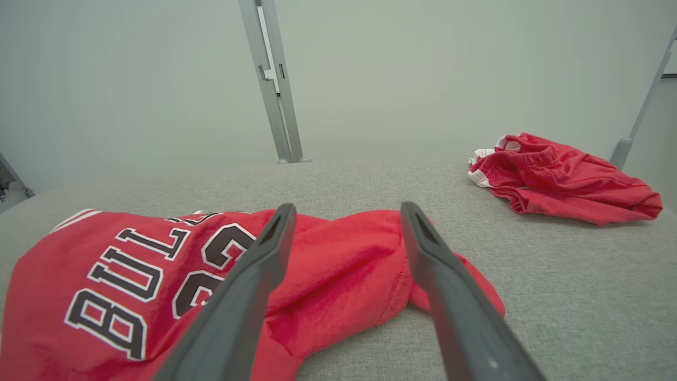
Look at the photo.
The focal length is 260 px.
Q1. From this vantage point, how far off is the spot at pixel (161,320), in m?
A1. 0.18 m from the camera.

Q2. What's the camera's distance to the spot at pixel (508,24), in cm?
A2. I'd estimate 59 cm.

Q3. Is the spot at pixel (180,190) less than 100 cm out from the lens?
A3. yes

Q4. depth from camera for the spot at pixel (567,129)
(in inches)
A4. Around 28 in.

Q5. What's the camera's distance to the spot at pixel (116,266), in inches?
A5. It's about 8 in away.

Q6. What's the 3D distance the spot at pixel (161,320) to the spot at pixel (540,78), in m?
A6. It comes to 0.88 m.

